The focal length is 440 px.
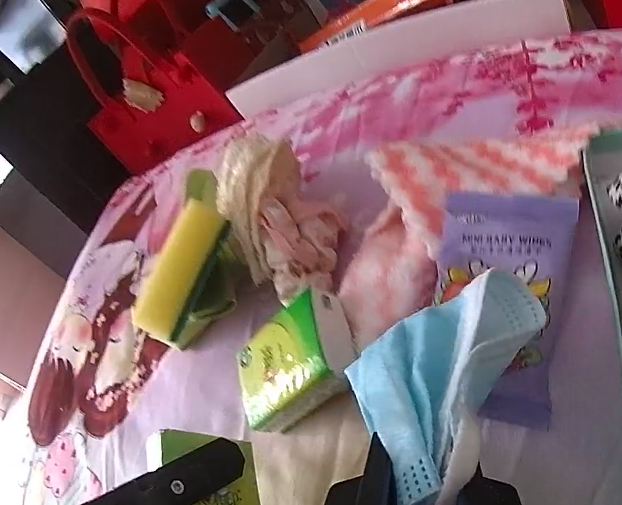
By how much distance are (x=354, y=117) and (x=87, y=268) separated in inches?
14.03

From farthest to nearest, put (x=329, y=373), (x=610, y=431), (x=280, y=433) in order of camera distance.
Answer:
(x=280, y=433) > (x=329, y=373) > (x=610, y=431)

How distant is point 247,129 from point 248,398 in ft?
1.220

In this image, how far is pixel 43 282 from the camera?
94.4cm

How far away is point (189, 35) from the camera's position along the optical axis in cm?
54.6

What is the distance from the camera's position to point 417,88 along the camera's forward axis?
1.191 feet

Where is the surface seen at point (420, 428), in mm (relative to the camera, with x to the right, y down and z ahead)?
(28, 46, 105)

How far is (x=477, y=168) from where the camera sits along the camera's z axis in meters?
0.211

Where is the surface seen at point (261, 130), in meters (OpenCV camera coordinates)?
(-0.059, -0.137, 0.478)

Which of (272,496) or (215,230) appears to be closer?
(272,496)

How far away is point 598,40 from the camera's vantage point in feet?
0.932

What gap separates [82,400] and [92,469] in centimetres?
8.6

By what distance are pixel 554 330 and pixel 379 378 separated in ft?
0.272

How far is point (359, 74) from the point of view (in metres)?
0.464

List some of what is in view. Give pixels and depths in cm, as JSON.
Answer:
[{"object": "purple wipes pack", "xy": [508, 254], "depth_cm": 17.5}, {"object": "crumpled blue face mask", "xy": [445, 368], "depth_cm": 11.8}, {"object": "white board", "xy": [408, 35], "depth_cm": 41.2}, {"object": "pink striped cloth", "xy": [480, 162], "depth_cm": 21.8}]

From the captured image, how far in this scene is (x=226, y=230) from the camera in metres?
0.246

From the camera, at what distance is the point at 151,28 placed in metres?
0.593

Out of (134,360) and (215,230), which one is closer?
(215,230)
